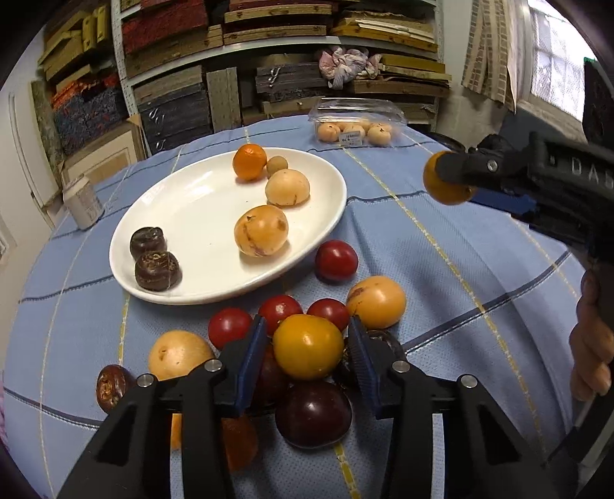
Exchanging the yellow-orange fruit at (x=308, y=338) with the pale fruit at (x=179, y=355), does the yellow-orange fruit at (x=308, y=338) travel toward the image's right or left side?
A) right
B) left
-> B
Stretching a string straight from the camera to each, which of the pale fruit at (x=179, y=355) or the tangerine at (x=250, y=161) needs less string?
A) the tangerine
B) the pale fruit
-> B
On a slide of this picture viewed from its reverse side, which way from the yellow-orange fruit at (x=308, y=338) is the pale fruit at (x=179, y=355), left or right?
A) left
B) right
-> B
